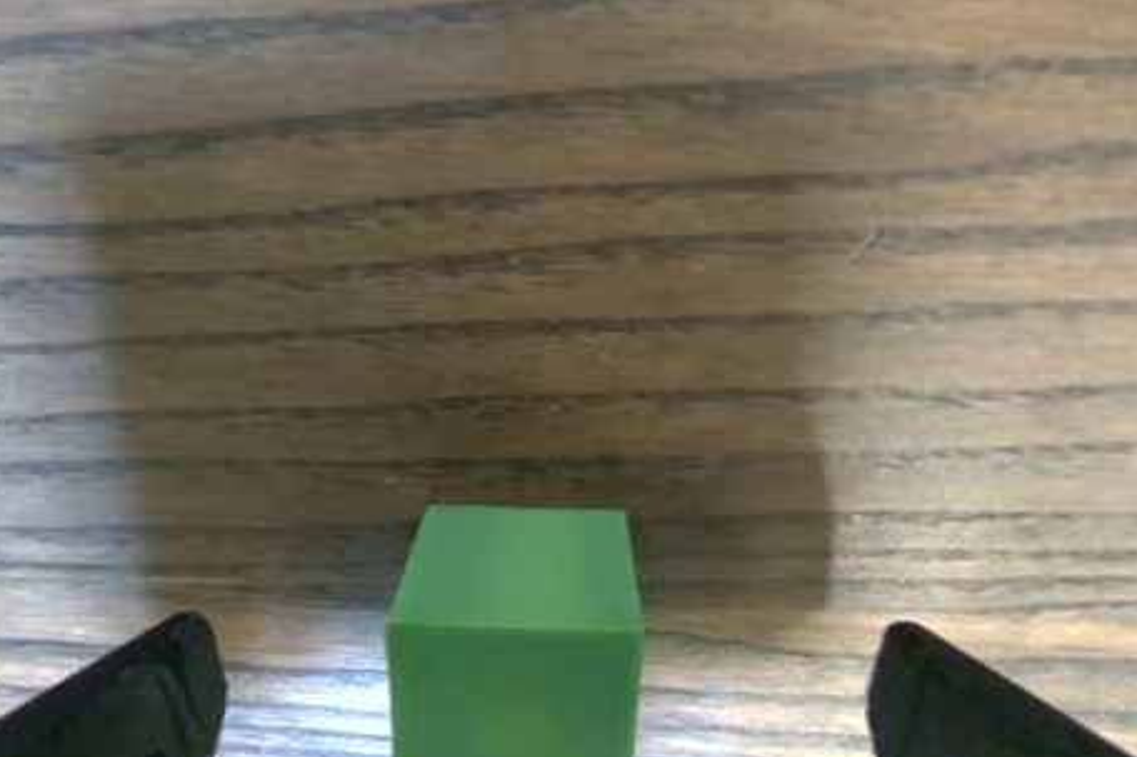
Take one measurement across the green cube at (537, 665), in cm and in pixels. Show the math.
Actual size ≈ 2.6 cm
Edge pixels: (389, 661), (639, 668)
Apparent size = √((639 − 389)² + (668 − 661)²) = 250 px
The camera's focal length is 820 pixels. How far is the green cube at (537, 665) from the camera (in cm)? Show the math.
Depth = focal length × actual size / apparent size = 820 × 2.6 / 250 = 8.5 cm
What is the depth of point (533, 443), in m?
0.105
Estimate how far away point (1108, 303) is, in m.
0.099
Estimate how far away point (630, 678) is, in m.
0.085
